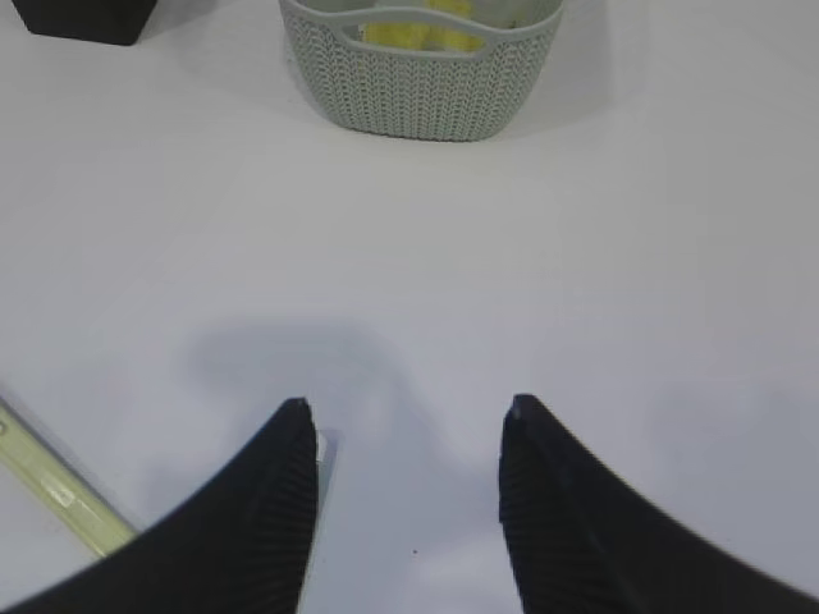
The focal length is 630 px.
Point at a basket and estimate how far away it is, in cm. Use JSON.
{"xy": [424, 64], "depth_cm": 31.7}
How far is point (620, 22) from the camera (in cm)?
43.9
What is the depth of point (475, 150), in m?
0.381
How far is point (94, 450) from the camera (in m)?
0.287
